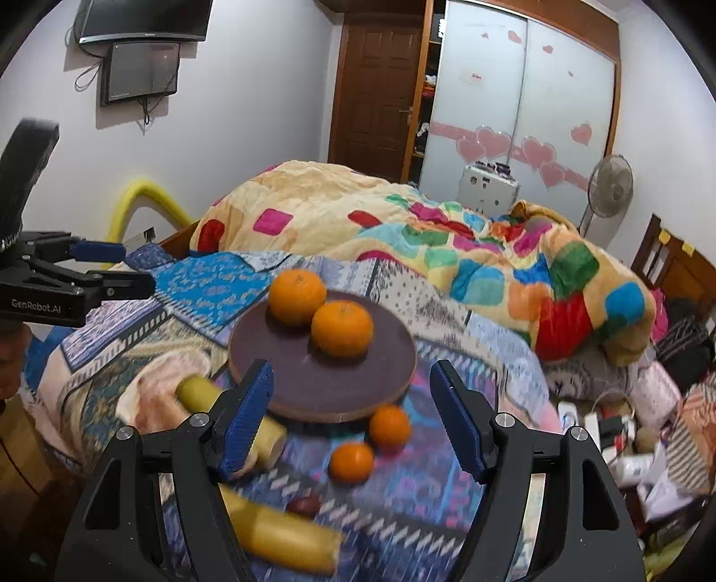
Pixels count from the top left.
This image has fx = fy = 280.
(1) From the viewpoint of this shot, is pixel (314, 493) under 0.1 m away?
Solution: No
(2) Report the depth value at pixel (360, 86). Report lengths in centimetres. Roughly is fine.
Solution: Approximately 209 cm.
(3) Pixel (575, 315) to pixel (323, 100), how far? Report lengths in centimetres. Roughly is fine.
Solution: About 282 cm.
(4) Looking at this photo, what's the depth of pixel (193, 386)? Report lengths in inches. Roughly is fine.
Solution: Its depth is about 8 in.
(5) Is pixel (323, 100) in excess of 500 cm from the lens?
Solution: No
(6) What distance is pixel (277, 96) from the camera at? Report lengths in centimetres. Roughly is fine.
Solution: 164 cm or so.
